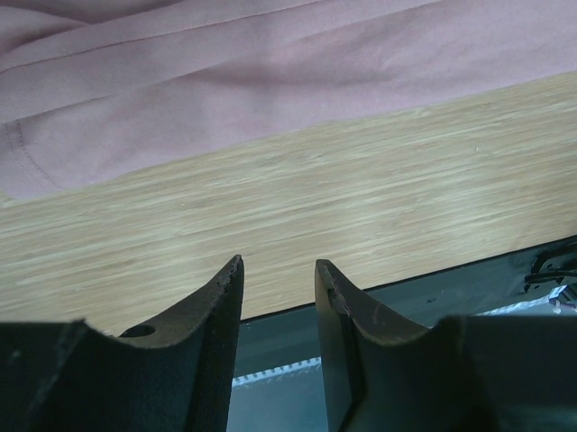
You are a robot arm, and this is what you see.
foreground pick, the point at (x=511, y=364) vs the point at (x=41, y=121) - The point at (x=511, y=364)
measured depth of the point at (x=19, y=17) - 149 mm
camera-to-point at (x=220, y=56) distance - 175 mm
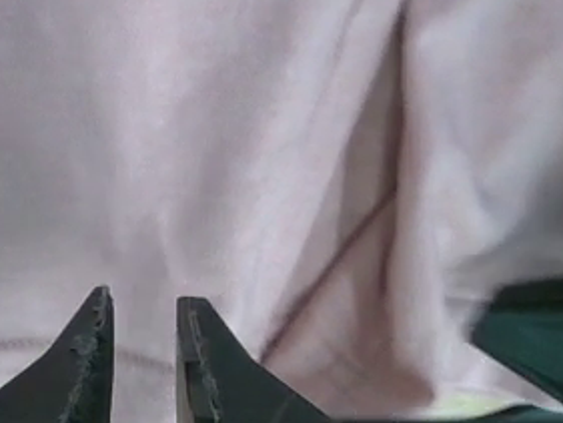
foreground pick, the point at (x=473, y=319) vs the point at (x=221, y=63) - The point at (x=221, y=63)
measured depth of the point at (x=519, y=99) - 201 mm
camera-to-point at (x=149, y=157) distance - 157 mm
